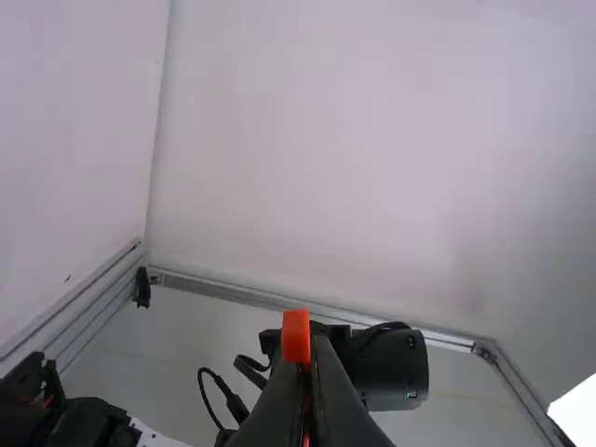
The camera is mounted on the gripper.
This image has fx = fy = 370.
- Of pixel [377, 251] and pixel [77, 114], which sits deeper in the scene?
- pixel [377, 251]
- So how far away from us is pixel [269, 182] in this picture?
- about 88.7cm
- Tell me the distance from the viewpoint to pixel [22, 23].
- about 41.0cm
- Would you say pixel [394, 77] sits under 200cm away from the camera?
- yes
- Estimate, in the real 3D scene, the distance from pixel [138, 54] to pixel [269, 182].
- about 37.7cm
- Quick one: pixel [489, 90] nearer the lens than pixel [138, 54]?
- no
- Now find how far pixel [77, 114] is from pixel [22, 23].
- about 14.9cm
